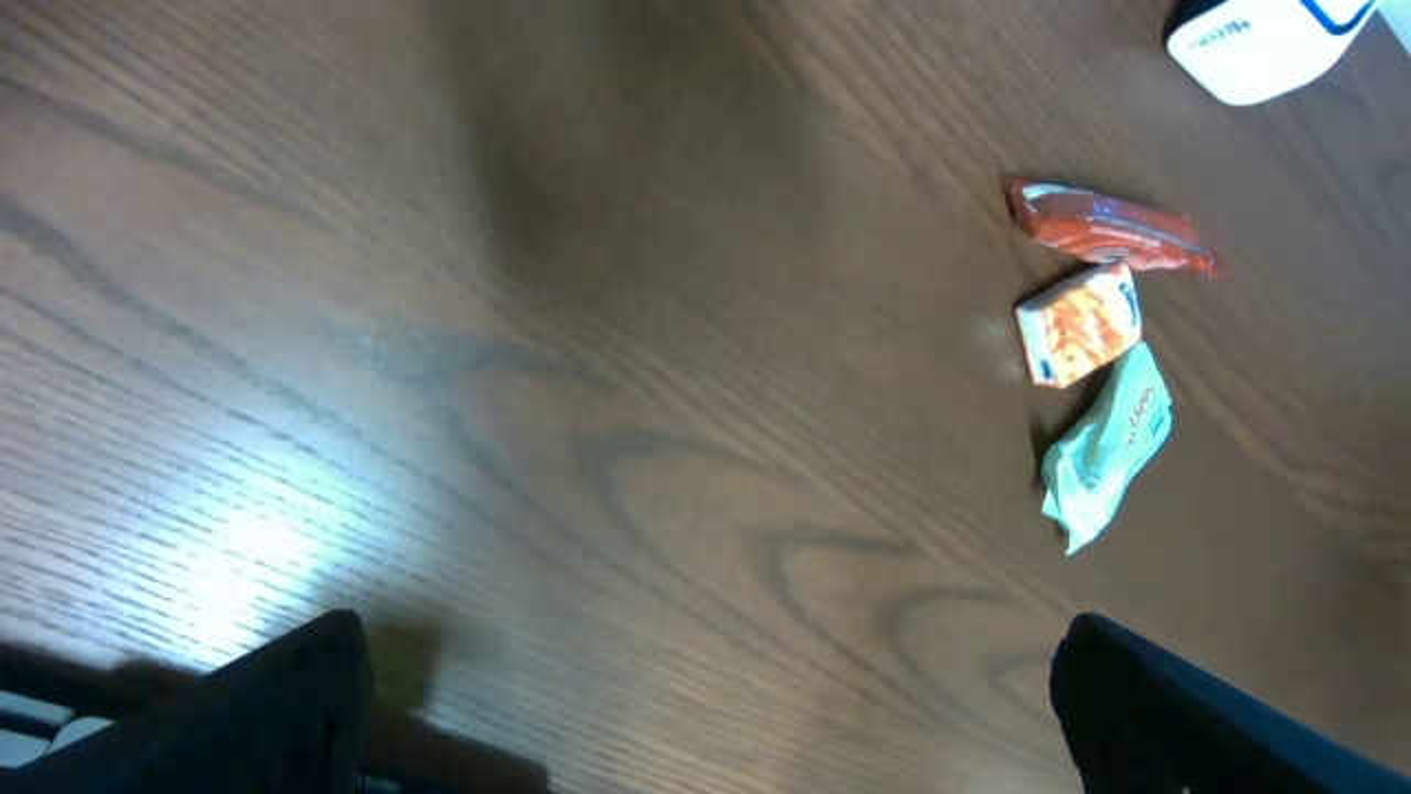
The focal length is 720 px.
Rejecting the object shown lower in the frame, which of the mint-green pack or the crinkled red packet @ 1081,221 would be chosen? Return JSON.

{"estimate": "the crinkled red packet"}

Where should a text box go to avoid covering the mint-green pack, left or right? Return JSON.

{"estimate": "left"}

